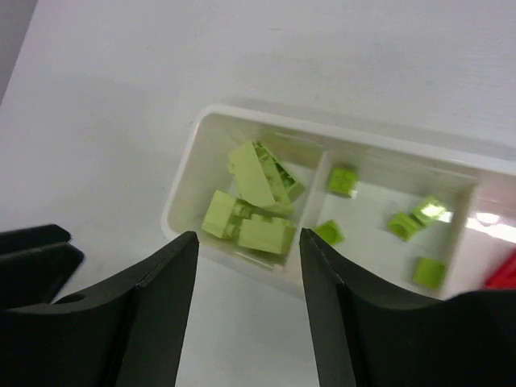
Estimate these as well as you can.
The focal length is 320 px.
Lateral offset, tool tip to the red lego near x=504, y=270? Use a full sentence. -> The lateral move that lines the hand up with the red lego near x=504, y=270 is 0.145 meters to the right.
